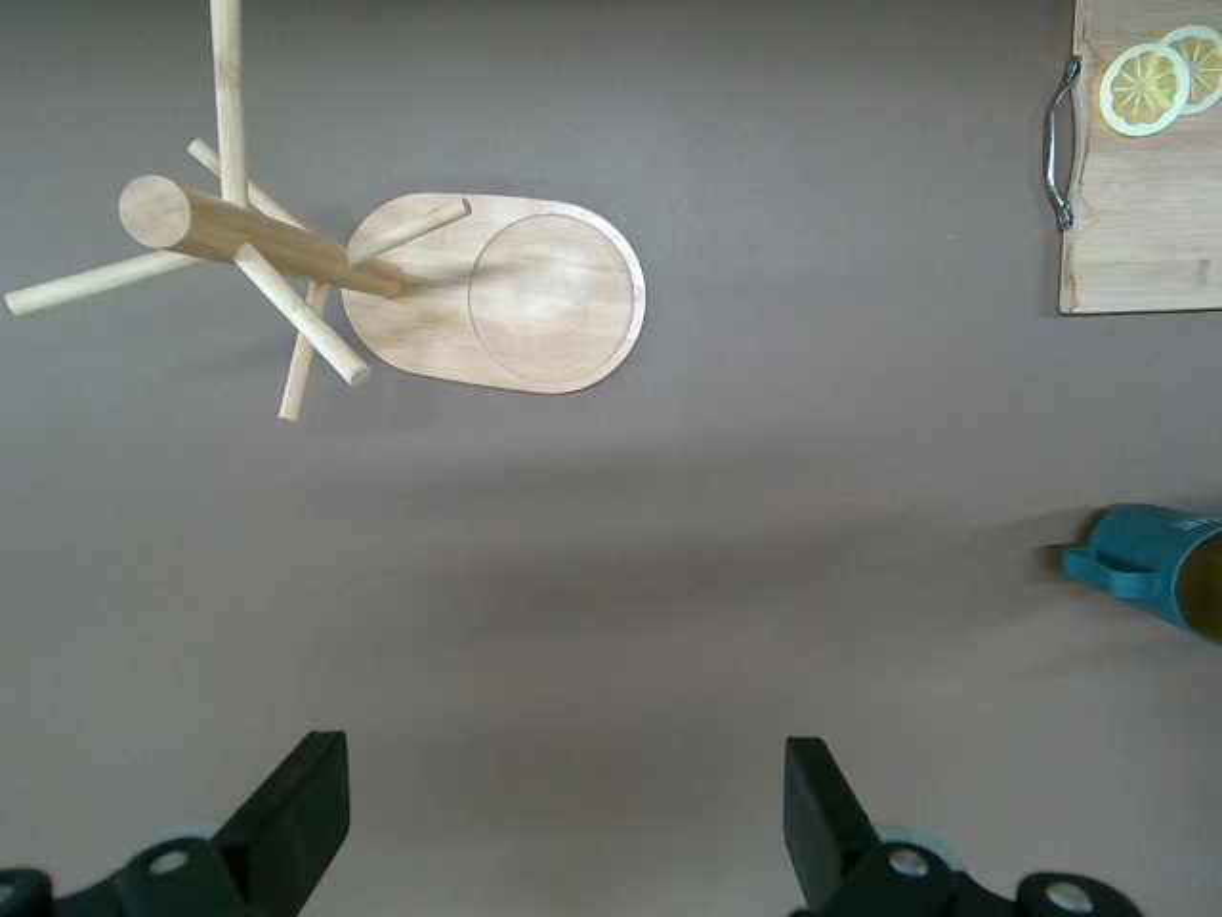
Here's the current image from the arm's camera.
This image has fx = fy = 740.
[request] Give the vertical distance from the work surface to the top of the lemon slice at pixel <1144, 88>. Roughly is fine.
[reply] Its top is 24mm up.
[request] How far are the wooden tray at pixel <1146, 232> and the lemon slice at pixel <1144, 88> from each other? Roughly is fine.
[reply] It comes to 96mm.
